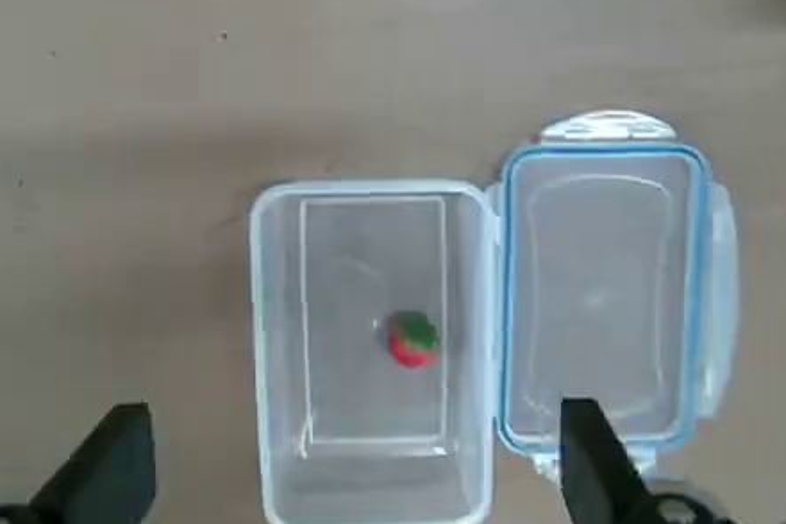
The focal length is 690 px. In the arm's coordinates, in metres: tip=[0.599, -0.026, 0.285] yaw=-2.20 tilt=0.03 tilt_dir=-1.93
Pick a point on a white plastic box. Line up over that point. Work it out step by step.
White plastic box: pixel (579, 279)
Where the gripper would land: (374, 202)
Offset right in the picture ≈ 0.130 m
Offset up in the picture ≈ -0.053 m
Picture right, in the arm's axes = (cos(yaw), sin(yaw)) = (cos(-2.20), sin(-2.20)) = (-0.589, -0.808)
Picture up, in the arm's axes = (-sin(yaw), cos(yaw)) = (0.808, -0.589)
Move = offset right · picture right + offset up · picture up = 0.130 · (-0.589, -0.808) + (-0.053) · (0.808, -0.589) = (-0.119, -0.074) m
New position = tip + move = (0.599, -0.026) + (-0.119, -0.074) = (0.480, -0.100) m
Distance to move = √((-0.119)² + (-0.074)²) = 0.140 m
Lined up before the move (within 0.02 m)? 0.140 ≥ 0.02, so no
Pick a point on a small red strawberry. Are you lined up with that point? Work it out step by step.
Small red strawberry: pixel (411, 337)
Where the gripper would land: (374, 202)
Offset right in the picture ≈ 0.022 m
Offset up in the picture ≈ -0.083 m
Picture right, in the arm's axes = (cos(yaw), sin(yaw)) = (cos(-2.20), sin(-2.20)) = (-0.589, -0.808)
Picture up, in the arm's axes = (-sin(yaw), cos(yaw)) = (0.808, -0.589)
Move = offset right · picture right + offset up · picture up = 0.022 · (-0.589, -0.808) + (-0.083) · (0.808, -0.589) = (-0.080, 0.031) m
New position = tip + move = (0.599, -0.026) + (-0.080, 0.031) = (0.519, 0.005) m
Distance to move = √((-0.080)² + 0.031²) = 0.086 m
Lined up (within 0.02 m)? 0.086 ≥ 0.02, so no
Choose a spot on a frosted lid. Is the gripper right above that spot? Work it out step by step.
Frosted lid: pixel (606, 220)
Where the gripper would land: (374, 202)
Offset right in the picture ≈ 0.147 m
Offset up in the picture ≈ -0.014 m
Picture right, in the arm's axes = (cos(yaw), sin(yaw)) = (cos(-2.20), sin(-2.20)) = (-0.589, -0.808)
Picture up, in the arm's axes = (-sin(yaw), cos(yaw)) = (0.808, -0.589)
Move = offset right · picture right + offset up · picture up = 0.147 · (-0.589, -0.808) + (-0.014) · (0.808, -0.589) = (-0.098, -0.111) m
New position = tip + move = (0.599, -0.026) + (-0.098, -0.111) = (0.501, -0.137) m
Distance to move = √((-0.098)² + (-0.111)²) = 0.148 m
Lined up (within 0.02 m)? 0.148 ≥ 0.02, so no
